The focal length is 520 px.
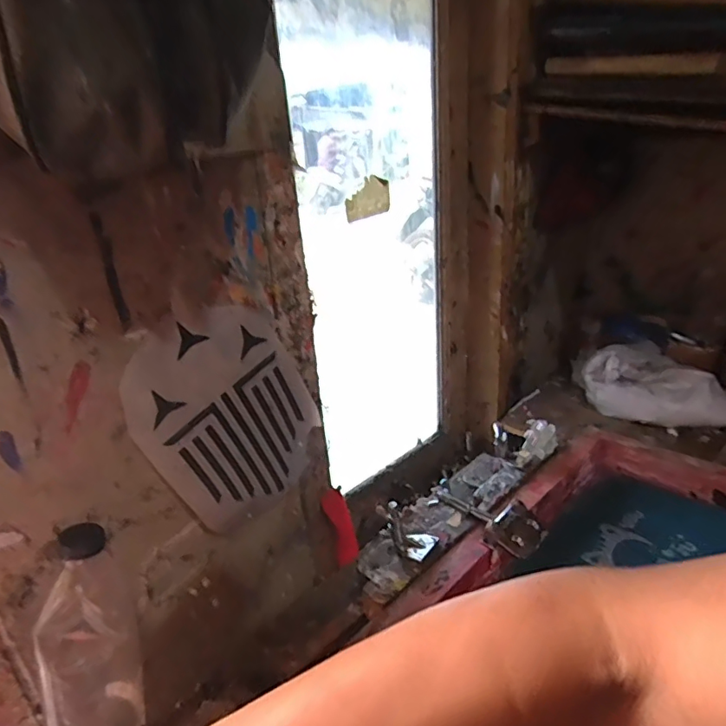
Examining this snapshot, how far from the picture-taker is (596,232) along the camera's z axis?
0.928m

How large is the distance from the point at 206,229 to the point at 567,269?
758mm

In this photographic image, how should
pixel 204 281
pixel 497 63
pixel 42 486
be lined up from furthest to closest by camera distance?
pixel 497 63
pixel 204 281
pixel 42 486

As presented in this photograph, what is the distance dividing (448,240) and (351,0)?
2172mm

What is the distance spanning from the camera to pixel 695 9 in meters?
0.532

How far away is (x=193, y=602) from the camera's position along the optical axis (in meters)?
0.498

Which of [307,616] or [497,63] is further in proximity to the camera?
[497,63]

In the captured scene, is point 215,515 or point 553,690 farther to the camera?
point 215,515

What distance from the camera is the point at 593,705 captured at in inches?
8.03

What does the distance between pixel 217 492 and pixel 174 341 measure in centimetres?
14.1

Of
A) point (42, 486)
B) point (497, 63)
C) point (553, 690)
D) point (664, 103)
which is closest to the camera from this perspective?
point (553, 690)

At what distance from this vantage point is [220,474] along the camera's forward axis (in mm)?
465

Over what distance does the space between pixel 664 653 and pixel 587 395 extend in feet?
2.227

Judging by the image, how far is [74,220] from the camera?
0.352m

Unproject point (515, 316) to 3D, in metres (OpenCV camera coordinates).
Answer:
(0.239, -0.073, 0.812)

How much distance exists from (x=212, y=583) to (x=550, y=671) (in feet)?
1.292

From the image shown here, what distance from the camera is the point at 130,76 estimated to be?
8.70 inches

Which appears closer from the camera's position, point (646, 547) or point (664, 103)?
point (646, 547)

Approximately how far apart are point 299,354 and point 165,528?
0.201 m

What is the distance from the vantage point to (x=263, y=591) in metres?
0.564

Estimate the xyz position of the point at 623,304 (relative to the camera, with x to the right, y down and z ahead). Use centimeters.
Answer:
(48.7, -10.9, 96.6)

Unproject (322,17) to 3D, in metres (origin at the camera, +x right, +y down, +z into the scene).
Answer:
(-0.181, -1.551, 2.319)

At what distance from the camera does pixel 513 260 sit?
79.5cm
